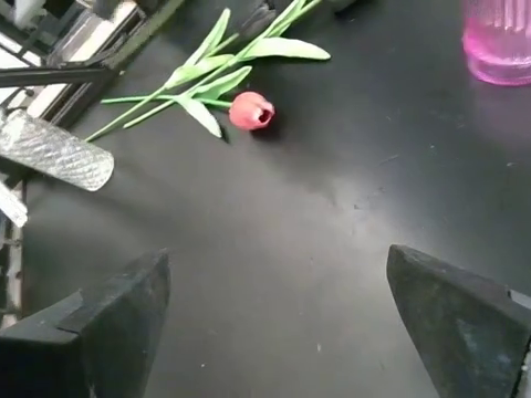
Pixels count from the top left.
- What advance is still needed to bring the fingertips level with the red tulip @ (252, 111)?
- The remaining forward travel before the fingers are even with the red tulip @ (252, 111) is 22 centimeters.
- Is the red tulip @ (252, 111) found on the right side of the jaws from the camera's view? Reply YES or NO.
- NO
